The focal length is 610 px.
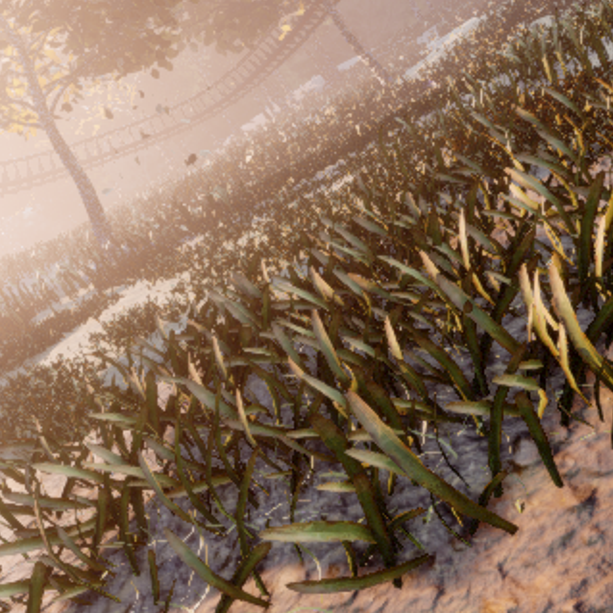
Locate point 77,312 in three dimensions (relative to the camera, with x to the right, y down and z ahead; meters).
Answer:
(-5.09, 0.10, 15.29)

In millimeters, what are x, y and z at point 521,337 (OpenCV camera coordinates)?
(1399, 195, 3786)

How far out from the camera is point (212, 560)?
11.9ft

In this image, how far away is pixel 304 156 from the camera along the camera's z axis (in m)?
24.7

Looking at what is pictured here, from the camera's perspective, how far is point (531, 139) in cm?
805

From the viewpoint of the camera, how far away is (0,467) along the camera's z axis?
261 inches

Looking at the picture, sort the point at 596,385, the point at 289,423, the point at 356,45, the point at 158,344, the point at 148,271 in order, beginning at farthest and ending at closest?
1. the point at 356,45
2. the point at 148,271
3. the point at 158,344
4. the point at 289,423
5. the point at 596,385

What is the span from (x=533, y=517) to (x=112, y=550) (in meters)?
3.09

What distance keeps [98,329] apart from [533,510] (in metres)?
12.0

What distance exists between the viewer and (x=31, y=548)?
4.32 metres

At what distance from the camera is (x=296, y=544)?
314 cm

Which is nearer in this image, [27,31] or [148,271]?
[148,271]

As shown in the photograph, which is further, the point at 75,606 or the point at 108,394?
the point at 108,394

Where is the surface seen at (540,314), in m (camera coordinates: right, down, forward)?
(1.21, 0.04, 2.98)

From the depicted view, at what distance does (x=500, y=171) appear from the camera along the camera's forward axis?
6.86 metres

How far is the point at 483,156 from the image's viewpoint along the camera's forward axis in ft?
27.9

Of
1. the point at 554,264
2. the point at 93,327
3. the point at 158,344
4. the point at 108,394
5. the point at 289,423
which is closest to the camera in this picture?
the point at 554,264

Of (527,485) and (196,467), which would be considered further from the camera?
(196,467)

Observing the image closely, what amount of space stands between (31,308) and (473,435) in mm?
19417

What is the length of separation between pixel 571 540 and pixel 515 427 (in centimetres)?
84

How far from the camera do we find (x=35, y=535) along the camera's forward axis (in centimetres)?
470

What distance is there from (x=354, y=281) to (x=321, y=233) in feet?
5.84

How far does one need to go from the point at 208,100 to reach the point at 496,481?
82.6 metres
